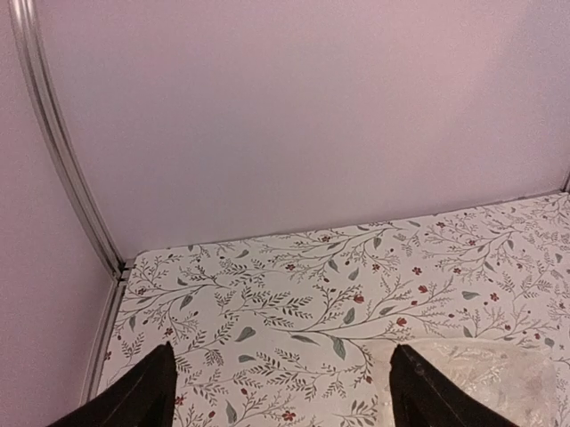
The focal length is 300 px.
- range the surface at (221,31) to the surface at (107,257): 46.0 cm
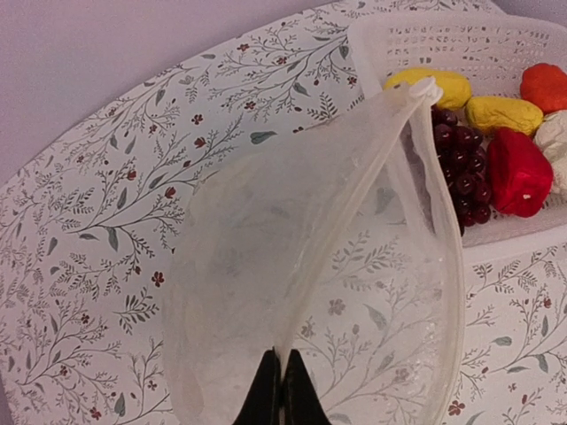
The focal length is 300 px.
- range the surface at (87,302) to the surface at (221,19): 45.8 cm
